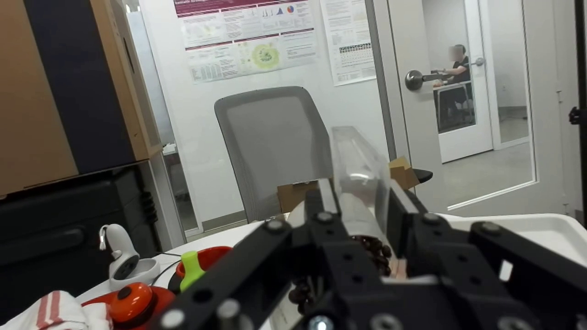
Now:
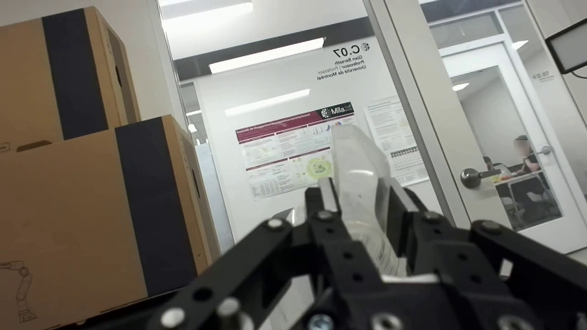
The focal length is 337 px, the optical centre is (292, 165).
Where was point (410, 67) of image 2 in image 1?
out of view
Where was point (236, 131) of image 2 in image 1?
[175, 1]
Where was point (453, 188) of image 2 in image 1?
[396, 89]
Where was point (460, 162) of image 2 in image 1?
[408, 64]
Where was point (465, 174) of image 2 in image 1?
[410, 76]
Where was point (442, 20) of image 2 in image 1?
out of view
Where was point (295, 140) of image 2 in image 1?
[241, 20]
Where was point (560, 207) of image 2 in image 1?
[476, 116]
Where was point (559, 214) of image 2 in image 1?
[473, 122]
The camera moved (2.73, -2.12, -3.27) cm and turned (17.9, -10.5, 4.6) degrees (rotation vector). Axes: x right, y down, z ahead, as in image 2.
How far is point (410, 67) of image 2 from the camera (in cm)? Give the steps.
In image 1: out of view, so can't triangulate
Estimated depth ≈ 168.6 cm
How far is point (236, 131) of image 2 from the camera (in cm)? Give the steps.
In image 1: (175, 1)
Lens distortion: small
Corrected for the turn = (175, 1) rotated by (-17.9, 10.5, -4.6) degrees = (241, 128)
Shift in x = 241 - 236 = 5 px, too small to triangulate
Estimated depth ≈ 225.9 cm
